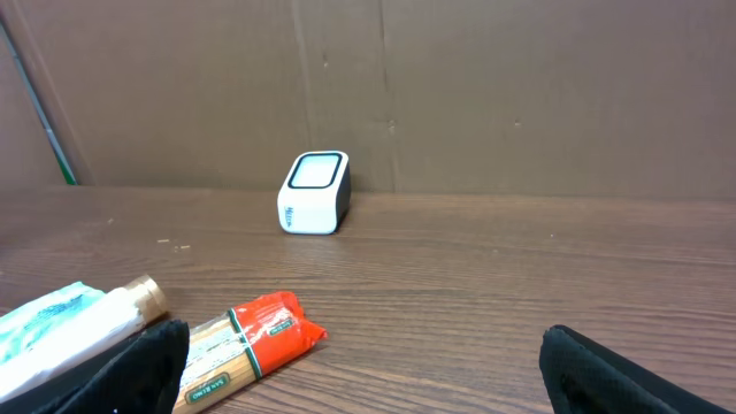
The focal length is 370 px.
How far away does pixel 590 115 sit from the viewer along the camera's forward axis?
20.27 inches

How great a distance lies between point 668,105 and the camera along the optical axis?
0.481 meters

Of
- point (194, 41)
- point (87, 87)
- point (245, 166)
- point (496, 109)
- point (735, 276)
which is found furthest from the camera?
point (87, 87)

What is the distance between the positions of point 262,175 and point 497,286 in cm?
51.3

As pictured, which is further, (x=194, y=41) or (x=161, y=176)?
(x=161, y=176)

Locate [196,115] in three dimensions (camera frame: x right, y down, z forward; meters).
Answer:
(-0.335, -0.178, 0.738)

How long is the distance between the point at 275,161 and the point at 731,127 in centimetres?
68.6

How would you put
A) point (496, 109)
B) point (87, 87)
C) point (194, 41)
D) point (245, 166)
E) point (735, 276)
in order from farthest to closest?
1. point (87, 87)
2. point (245, 166)
3. point (194, 41)
4. point (496, 109)
5. point (735, 276)

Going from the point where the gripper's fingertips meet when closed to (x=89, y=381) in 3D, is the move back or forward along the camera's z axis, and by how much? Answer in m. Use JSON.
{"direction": "back", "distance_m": 0.031}

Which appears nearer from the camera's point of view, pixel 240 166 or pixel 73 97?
pixel 240 166

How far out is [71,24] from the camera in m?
0.744

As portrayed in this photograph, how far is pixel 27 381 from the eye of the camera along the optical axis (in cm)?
31.0

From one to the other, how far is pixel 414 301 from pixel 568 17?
411 millimetres

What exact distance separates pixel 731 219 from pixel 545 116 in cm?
25.7

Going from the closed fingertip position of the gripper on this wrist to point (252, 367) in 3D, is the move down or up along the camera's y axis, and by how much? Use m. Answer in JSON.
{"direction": "down", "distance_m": 0.100}

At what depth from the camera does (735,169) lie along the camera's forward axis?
1.602 ft

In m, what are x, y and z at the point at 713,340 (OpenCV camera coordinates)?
(0.288, 0.112, 0.306)

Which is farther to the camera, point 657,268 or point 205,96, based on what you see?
point 205,96

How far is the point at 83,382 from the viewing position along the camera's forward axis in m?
0.063

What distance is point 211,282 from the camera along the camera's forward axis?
18.22 inches

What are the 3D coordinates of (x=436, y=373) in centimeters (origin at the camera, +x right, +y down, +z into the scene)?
(5.9, 13.9, 30.7)

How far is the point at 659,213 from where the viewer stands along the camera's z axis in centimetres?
49.5

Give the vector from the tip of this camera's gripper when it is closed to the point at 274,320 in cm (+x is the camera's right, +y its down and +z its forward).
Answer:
(-8.0, 6.8, 23.7)

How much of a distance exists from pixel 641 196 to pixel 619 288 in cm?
23.8

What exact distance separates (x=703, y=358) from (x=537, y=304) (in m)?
0.124

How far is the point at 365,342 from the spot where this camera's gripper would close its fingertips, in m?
0.269

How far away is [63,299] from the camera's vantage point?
40.9 centimetres
